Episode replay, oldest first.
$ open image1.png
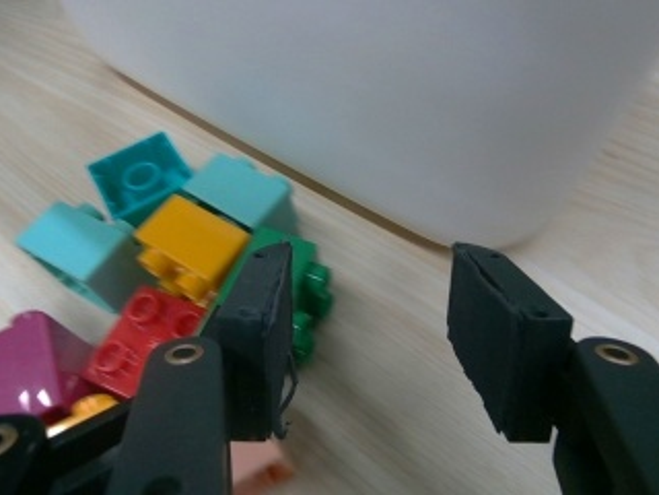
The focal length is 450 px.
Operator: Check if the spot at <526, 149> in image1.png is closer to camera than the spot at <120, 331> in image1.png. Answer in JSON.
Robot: {"estimate": true}
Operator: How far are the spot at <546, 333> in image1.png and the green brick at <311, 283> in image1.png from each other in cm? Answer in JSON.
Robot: {"estimate_cm": 7.0}
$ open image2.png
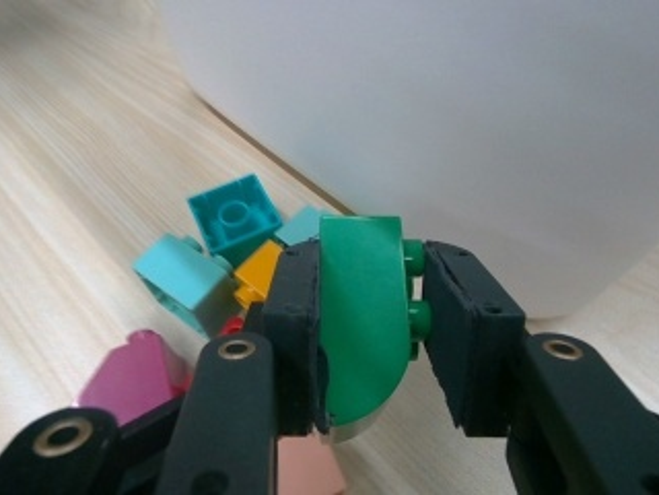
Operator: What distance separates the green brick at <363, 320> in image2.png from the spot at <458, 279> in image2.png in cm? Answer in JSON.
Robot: {"estimate_cm": 2.2}
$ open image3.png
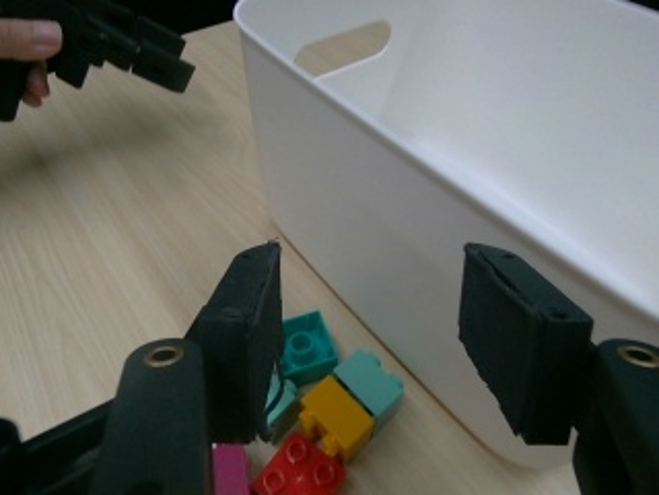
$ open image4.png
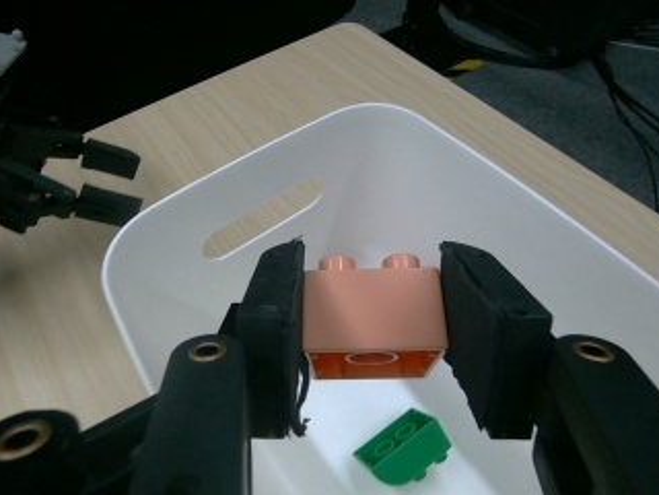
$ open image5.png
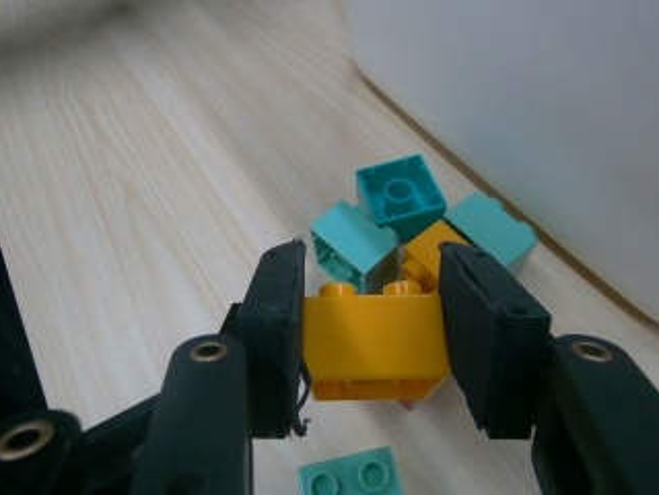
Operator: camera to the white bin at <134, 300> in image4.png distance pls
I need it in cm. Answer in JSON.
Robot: {"estimate_cm": 20.8}
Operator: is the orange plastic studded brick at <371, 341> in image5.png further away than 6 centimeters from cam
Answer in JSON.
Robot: {"estimate": true}
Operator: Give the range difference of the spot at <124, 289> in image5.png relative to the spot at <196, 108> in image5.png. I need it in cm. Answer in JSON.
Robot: {"estimate_cm": -6.3}
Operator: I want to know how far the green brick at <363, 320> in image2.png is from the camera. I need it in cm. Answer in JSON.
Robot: {"estimate_cm": 9.7}
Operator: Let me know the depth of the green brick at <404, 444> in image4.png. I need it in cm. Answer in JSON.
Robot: {"estimate_cm": 25.4}
